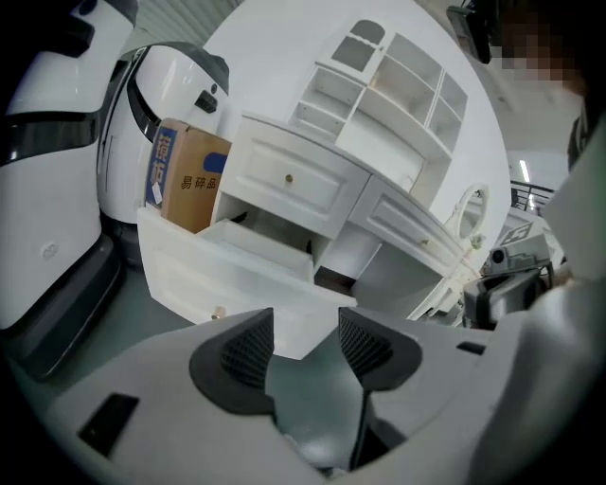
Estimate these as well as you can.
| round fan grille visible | no |
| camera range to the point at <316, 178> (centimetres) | 35.8 |
